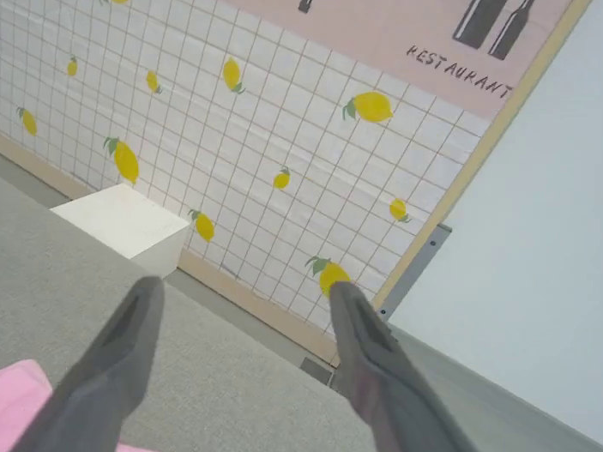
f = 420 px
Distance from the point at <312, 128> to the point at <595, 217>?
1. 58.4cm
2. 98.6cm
1
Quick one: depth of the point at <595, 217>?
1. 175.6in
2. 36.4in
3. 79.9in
2
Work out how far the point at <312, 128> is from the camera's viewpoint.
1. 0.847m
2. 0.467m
1
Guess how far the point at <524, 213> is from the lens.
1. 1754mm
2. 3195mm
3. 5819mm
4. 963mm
4
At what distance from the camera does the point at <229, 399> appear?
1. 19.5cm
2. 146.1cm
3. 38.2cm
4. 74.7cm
3
